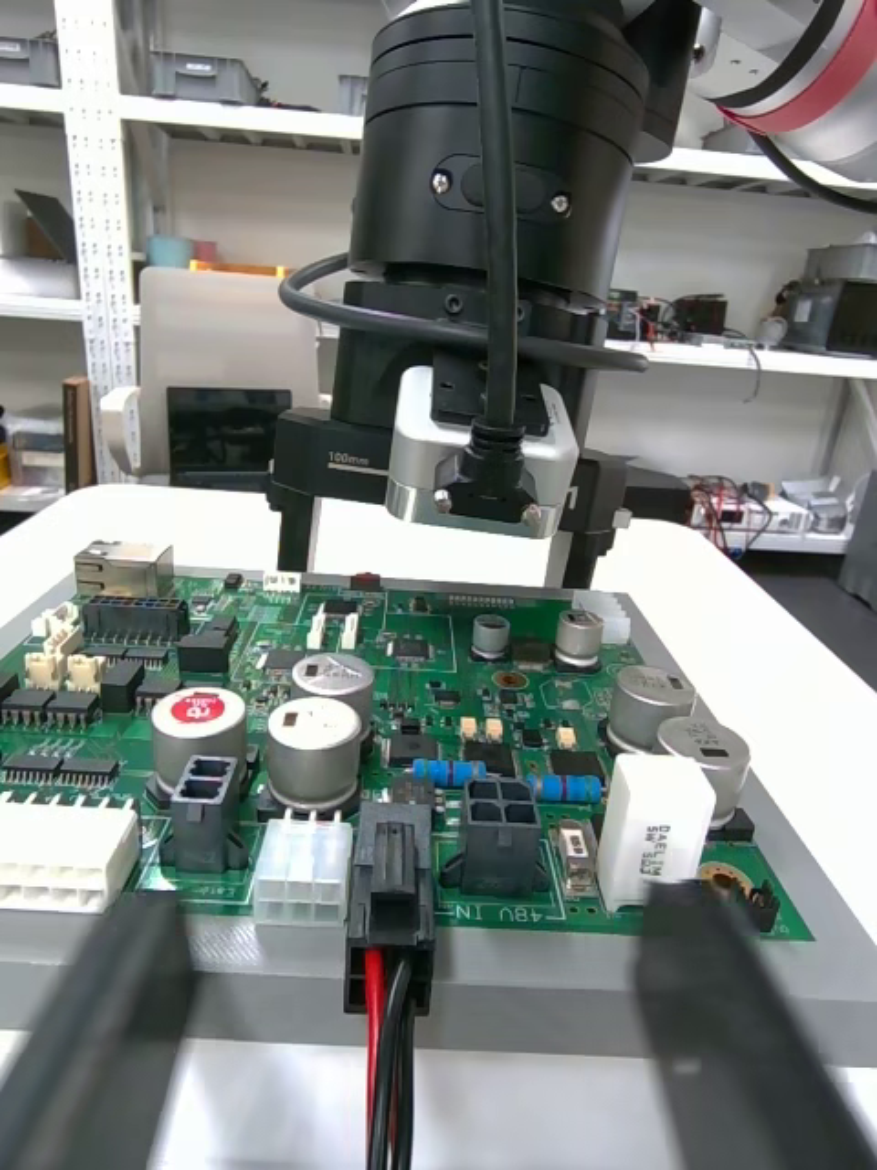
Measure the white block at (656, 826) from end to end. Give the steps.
Physical span ≈ 2.5 cm
Opposite edges: (641, 902), (670, 757)
Apparent span = sqrt((670 - 641)^2 + (902 - 757)^2) = 148 px
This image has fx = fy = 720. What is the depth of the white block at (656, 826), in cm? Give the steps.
Distance from the camera = focal length * physical span / apparent span = 720 * 2.5 / 148 = 12.2 cm
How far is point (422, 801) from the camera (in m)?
0.140
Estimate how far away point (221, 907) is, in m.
0.118
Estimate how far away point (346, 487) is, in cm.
23.1
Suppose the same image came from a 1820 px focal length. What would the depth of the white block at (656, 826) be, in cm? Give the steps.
Distance from the camera = focal length * physical span / apparent span = 1820 * 2.5 / 148 = 30.7 cm
